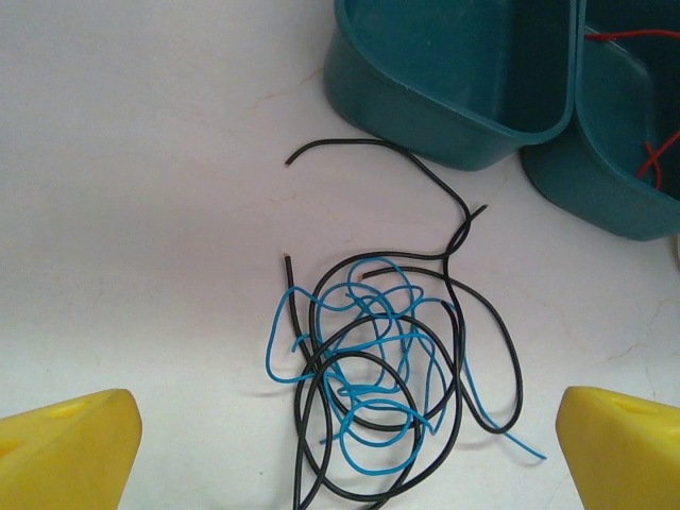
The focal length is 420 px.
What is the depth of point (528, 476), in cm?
24.7
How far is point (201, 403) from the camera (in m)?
0.203
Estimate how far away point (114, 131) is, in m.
0.230
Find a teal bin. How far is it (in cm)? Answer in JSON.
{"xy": [463, 82], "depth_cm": 33.0}
